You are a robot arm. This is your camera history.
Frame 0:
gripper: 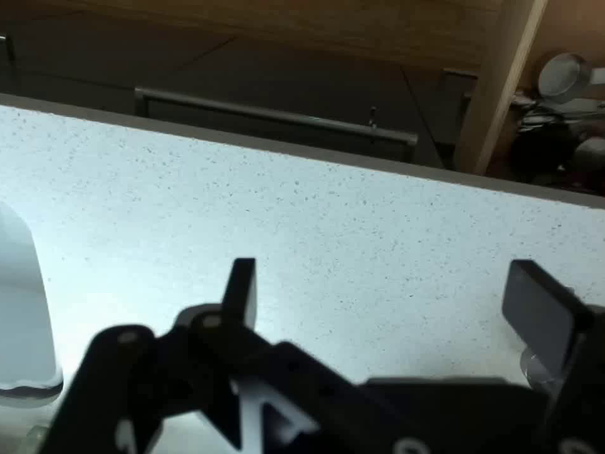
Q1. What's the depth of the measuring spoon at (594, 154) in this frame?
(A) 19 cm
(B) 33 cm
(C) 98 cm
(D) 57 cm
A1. D

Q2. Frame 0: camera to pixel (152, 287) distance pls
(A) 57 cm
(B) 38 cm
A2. A

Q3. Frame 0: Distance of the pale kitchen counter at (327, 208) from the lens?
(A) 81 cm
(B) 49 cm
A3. B

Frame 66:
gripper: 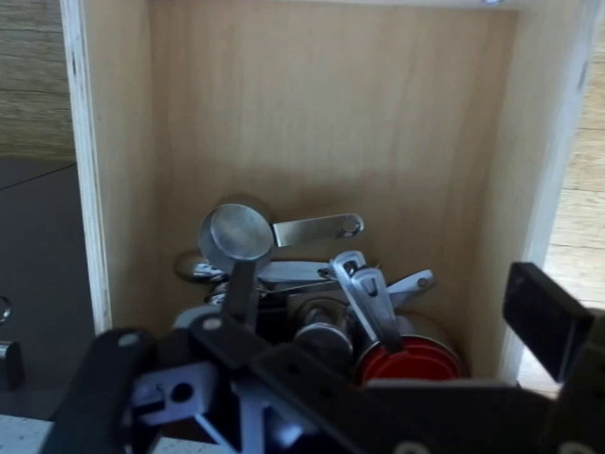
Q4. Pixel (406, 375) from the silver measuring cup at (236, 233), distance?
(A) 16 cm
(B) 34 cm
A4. A

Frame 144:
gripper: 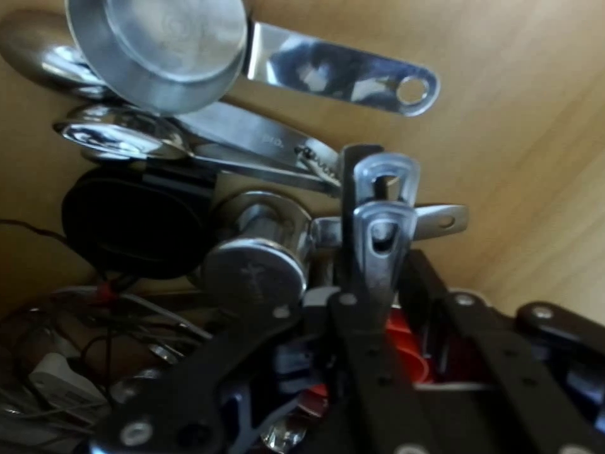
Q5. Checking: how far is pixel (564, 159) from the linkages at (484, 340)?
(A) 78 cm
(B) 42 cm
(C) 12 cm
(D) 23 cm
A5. C

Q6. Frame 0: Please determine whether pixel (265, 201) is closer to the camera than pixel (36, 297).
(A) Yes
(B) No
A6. A

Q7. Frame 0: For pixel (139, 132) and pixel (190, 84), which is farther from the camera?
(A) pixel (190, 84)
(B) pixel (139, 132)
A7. A

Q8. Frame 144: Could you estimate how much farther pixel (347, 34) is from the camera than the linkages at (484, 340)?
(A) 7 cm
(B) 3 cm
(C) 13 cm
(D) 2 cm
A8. A

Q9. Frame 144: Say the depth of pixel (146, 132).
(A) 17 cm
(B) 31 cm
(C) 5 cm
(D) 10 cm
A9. A

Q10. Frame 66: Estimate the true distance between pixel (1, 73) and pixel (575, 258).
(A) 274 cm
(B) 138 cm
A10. B

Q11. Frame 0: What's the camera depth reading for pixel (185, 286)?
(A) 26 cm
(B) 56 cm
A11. B

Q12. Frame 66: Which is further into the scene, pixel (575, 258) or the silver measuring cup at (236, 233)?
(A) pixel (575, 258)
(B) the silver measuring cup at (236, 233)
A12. A

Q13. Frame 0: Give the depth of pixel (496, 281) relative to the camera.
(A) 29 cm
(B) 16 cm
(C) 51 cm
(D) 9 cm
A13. C

